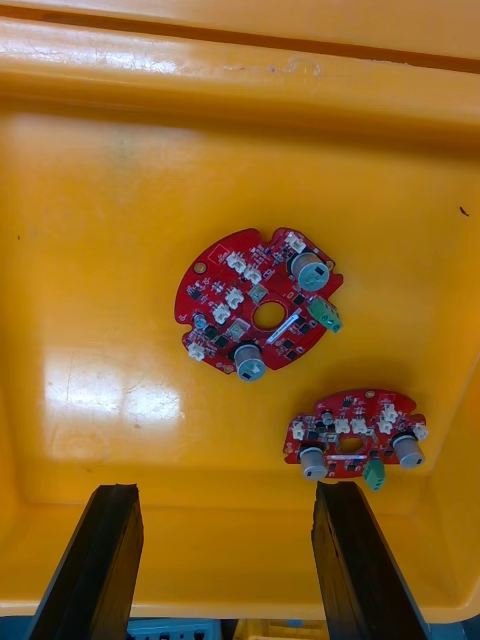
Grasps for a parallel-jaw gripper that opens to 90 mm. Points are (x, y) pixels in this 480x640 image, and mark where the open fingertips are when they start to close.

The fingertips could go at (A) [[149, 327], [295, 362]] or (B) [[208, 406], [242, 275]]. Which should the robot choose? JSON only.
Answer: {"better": "A", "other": "finger_hits_object"}

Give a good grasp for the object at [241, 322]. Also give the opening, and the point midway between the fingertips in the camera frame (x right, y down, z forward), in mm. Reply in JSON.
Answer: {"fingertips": [[236, 212], [344, 324]], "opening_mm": 90, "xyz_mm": [35, -21, 214]}

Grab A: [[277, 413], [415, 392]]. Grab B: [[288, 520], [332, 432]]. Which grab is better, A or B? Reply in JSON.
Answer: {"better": "A", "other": "blocked"}

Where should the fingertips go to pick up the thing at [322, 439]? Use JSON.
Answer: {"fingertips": [[298, 470], [357, 370]]}

